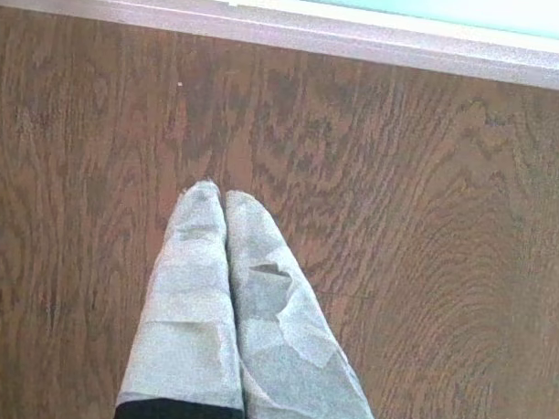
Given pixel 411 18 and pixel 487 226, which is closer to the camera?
pixel 411 18

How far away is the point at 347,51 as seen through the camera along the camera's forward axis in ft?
1.766

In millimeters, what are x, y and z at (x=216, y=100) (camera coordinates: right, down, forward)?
(-56, -96, 529)

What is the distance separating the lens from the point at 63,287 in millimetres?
509

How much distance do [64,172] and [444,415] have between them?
42.0 cm

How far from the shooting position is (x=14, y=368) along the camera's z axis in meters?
0.501

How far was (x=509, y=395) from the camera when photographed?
0.595 m

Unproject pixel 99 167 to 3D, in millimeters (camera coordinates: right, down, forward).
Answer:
(-161, -38, 512)

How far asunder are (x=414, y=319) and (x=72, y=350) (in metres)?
0.316

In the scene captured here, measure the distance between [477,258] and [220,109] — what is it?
27.2 cm

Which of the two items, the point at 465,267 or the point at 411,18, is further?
the point at 465,267

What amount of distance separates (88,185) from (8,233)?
0.277 ft

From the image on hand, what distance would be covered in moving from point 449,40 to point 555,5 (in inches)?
3.41

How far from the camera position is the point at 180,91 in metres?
0.523

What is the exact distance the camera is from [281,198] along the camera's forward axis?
1.782ft

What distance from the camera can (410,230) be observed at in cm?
56.7

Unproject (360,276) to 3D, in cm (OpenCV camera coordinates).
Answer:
(7.2, 6.2, 56.0)

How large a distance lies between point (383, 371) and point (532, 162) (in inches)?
9.17

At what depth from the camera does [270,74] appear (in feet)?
1.762

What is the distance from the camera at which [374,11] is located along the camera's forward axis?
0.462 metres

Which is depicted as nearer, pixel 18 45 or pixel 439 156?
pixel 18 45
